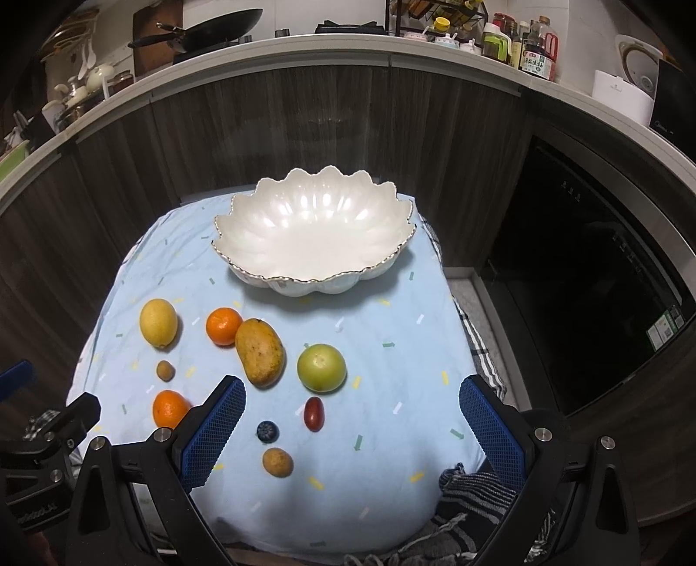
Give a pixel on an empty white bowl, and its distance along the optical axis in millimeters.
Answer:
(313, 235), 412 millimeters

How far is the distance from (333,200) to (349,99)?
286mm

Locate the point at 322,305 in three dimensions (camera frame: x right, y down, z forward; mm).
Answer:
(-35, 8, 329)

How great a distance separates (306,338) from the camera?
0.983 feet

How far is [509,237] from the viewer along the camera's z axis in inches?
27.71

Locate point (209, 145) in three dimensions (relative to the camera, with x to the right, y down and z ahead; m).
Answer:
(-0.360, -0.389, 0.524)

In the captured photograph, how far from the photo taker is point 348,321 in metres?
0.31

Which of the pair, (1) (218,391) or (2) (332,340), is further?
(2) (332,340)

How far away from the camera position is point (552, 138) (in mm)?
425

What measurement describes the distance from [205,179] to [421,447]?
29.83 inches

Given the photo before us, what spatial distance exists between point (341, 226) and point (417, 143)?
1.189 feet

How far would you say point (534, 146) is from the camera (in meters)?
0.50

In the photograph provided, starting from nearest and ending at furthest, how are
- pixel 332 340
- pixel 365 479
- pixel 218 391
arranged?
pixel 218 391, pixel 365 479, pixel 332 340

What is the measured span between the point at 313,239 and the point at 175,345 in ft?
0.83

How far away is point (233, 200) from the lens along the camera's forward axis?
1.233ft

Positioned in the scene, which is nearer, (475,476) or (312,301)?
(475,476)

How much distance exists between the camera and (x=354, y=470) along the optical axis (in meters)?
0.21

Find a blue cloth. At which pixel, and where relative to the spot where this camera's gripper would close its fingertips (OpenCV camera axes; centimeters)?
[392,370], offset (4.1, 3.8, 14.3)

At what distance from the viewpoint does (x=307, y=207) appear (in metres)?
0.44
